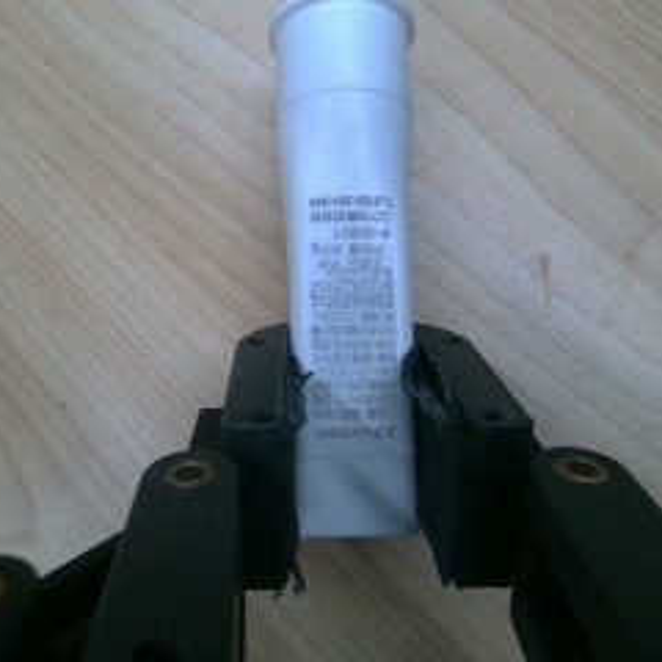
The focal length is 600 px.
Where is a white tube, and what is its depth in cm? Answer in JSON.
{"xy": [343, 249], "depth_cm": 7.7}
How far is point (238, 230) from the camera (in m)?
0.118
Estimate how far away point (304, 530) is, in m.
0.074
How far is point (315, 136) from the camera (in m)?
0.079
